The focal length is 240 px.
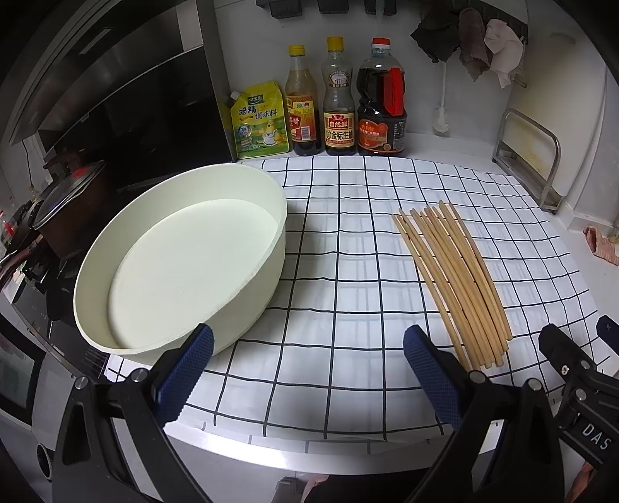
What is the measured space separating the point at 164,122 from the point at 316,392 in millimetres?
601

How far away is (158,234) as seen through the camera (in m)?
0.313

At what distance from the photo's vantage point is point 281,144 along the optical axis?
492mm

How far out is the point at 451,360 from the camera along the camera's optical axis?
2.89 inches

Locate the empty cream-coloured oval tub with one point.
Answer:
(181,263)

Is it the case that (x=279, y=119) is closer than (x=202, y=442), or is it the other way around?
(x=202, y=442)

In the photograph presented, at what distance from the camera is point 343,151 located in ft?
1.490

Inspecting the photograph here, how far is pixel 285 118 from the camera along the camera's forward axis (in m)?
0.467

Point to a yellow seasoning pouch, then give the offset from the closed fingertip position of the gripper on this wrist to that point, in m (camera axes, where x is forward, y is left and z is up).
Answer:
[259, 120], offset (0.335, 0.113, 0.352)

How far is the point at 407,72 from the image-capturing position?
359mm

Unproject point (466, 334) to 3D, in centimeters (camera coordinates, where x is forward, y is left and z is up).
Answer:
(19.2, -15.9, -7.6)

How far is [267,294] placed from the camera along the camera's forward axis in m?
0.211

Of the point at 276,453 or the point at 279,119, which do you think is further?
the point at 279,119

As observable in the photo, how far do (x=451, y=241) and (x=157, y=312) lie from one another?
1.217 ft

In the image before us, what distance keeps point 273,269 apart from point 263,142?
1.322 feet

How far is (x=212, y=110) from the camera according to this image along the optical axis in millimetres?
397

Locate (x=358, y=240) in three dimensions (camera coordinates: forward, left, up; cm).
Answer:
(29.7, -6.2, 2.5)

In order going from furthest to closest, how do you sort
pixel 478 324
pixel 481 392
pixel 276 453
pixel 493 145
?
1. pixel 493 145
2. pixel 478 324
3. pixel 276 453
4. pixel 481 392

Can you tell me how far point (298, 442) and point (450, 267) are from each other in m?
0.247
